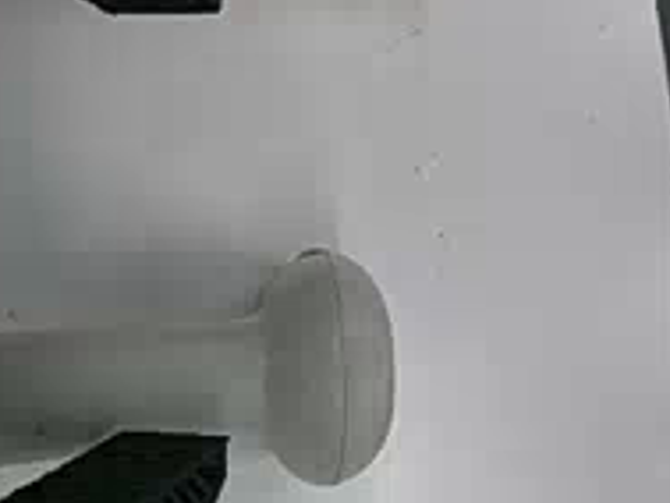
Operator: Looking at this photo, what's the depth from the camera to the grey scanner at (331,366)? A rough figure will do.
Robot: About 20 centimeters
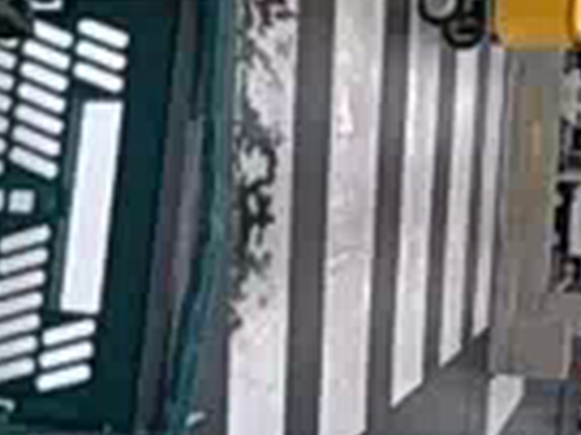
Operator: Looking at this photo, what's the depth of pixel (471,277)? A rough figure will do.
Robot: About 565 centimeters
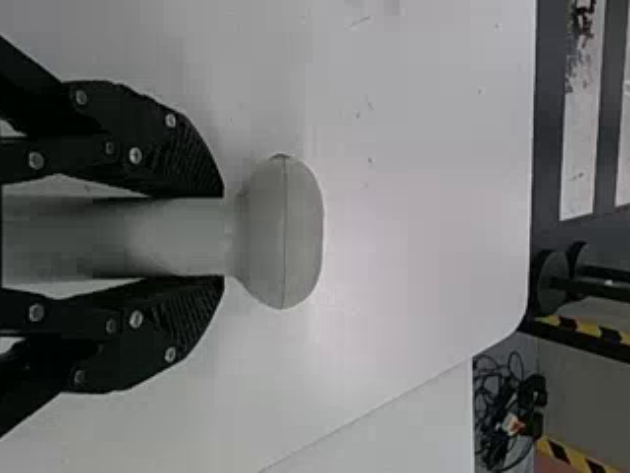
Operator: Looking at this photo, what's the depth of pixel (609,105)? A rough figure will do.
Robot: About 221 centimeters
